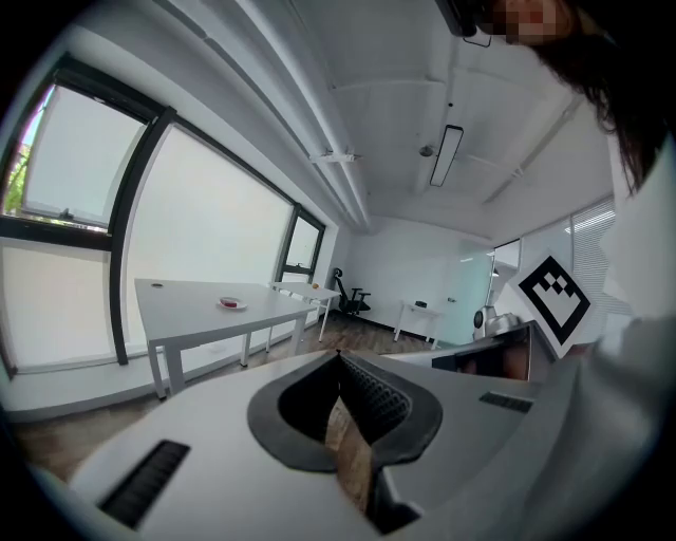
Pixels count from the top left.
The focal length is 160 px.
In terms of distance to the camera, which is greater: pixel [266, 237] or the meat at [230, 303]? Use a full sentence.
For pixel [266, 237] versus the meat at [230, 303], the deeper object is pixel [266, 237].
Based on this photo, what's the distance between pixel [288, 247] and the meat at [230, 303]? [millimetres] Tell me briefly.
Straight-line distance, pixel [288, 247] to the meat at [230, 303]: 1341 mm.
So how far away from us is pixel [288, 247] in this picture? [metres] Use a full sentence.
From where the picture was taken, pixel [288, 247] is about 1.928 m away.
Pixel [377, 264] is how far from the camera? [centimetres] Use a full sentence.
From the lens, pixel [377, 264] is about 321.4 cm away.
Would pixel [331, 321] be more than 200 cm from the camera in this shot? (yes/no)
Yes.
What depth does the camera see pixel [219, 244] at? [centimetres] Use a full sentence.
In this image, the depth of pixel [219, 244] is roughly 116.1 cm.
